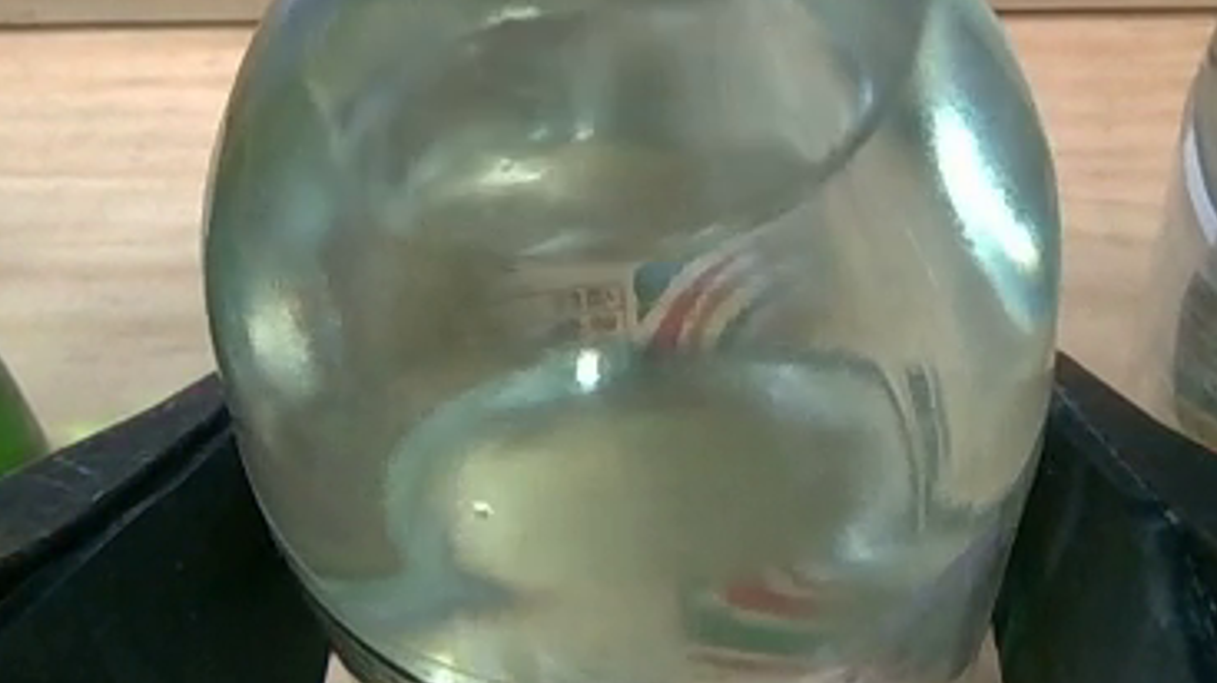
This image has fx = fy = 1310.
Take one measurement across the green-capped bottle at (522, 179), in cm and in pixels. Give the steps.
Actual size ≈ 5.7 cm
Opposite edges: (213, 179), (1049, 179)
Apparent size = 1049 - 213 = 836 px
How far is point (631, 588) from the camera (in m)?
0.082
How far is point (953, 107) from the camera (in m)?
0.086
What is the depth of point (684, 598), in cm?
8.2
